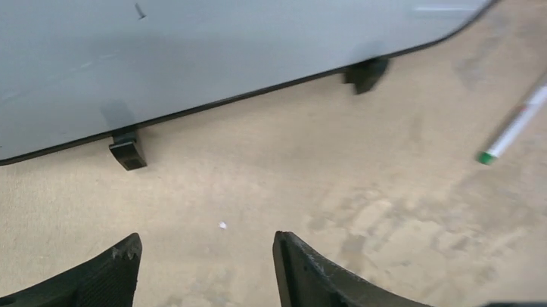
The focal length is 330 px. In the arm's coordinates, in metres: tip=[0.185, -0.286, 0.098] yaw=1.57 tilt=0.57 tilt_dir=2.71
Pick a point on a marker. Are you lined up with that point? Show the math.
Marker: at (529, 107)
Going straight down, the gripper lands at: (187, 183)
Gap right in the picture: about 0.300 m
Gap up in the picture: about 0.047 m
Picture right, in the arm's axes = (cos(yaw), sin(yaw)) = (cos(1.57), sin(1.57)) = (0.001, 1.000)
Picture up, in the arm's axes = (-sin(yaw), cos(yaw)) = (-1.000, 0.001)
Move = gap right * picture right + gap up * picture up = 0.300 * (0.001, 1.000) + 0.047 * (-1.000, 0.001) = (-0.047, 0.300) m
New position = tip + move = (0.185, -0.286) + (-0.047, 0.300) = (0.138, 0.014) m
Length of the move = sqrt((-0.047)^2 + 0.300^2) = 0.304 m
Lined up (within 0.02 m)? 0.304 >= 0.02, so no
